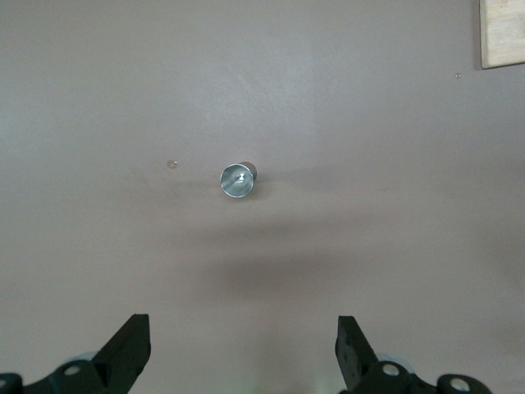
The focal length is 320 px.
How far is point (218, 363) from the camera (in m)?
0.63
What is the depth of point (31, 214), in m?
0.59
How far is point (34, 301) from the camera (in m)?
0.62
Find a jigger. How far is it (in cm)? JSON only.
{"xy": [239, 180], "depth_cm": 46.0}
